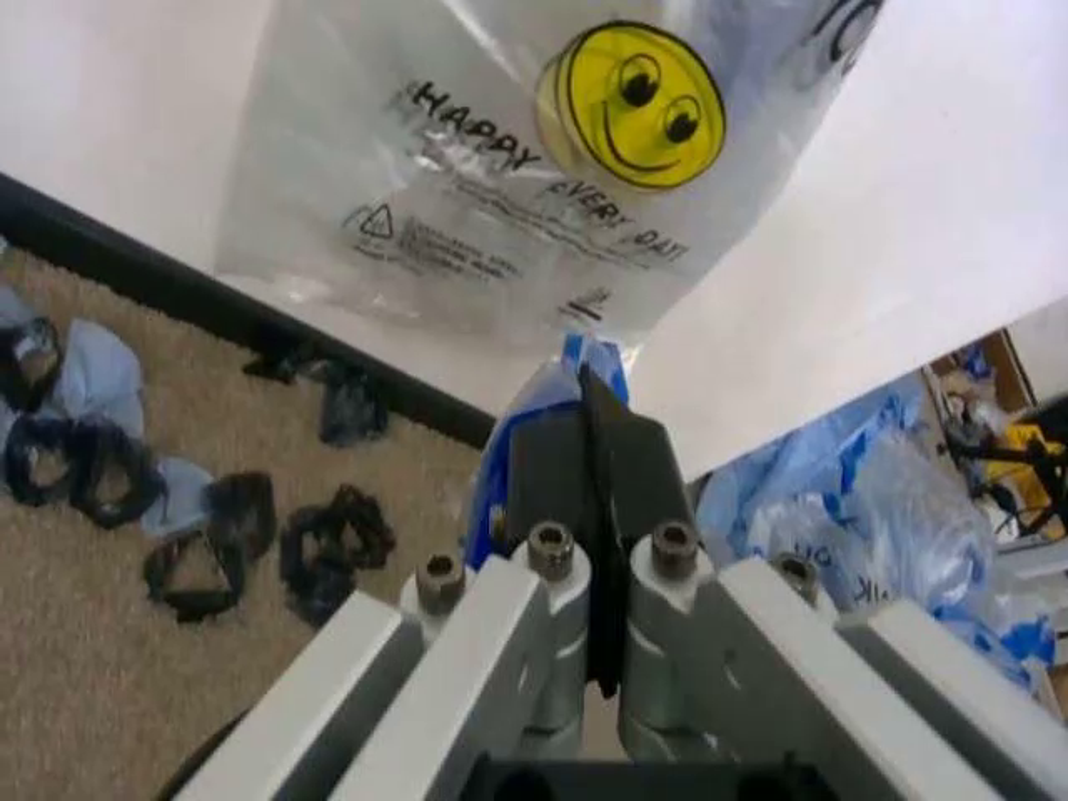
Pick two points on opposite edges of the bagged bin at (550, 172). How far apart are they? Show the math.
Actual span: about 33.2 cm
Endpoints: (234, 172), (788, 172)
Span in the image = 788 - 234 = 554 px
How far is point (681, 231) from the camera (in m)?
0.363
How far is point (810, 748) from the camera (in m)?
0.062
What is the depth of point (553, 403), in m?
0.138
